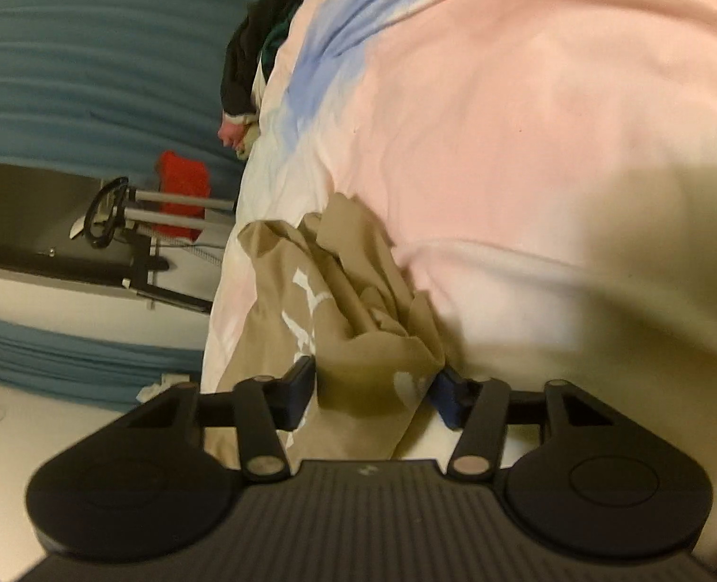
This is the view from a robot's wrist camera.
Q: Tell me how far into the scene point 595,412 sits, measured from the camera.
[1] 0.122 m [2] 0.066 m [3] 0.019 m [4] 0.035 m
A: [2] 0.066 m
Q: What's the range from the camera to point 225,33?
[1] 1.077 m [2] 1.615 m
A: [1] 1.077 m
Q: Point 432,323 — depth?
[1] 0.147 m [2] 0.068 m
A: [1] 0.147 m
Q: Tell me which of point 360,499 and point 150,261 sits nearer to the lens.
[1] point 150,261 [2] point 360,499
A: [2] point 360,499
